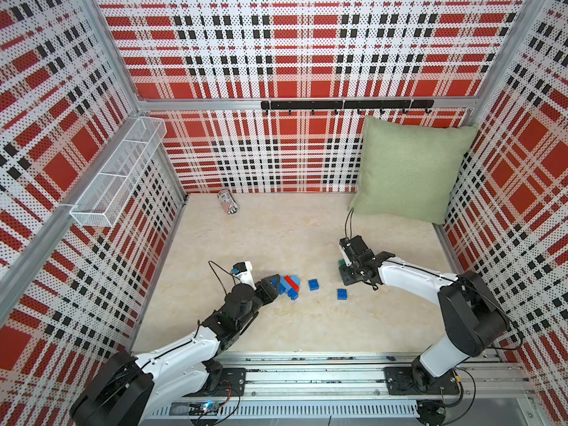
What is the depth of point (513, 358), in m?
0.80
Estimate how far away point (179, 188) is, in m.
1.20
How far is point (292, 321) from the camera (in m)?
0.88
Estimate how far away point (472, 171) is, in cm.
98.3
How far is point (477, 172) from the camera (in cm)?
95.4
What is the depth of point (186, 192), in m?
1.28
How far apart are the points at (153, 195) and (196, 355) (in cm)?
72.7
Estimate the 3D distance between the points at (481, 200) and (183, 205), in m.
1.25
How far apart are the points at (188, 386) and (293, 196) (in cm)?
86.0
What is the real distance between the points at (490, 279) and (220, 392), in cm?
94.0
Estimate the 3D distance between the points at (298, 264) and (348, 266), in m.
0.22
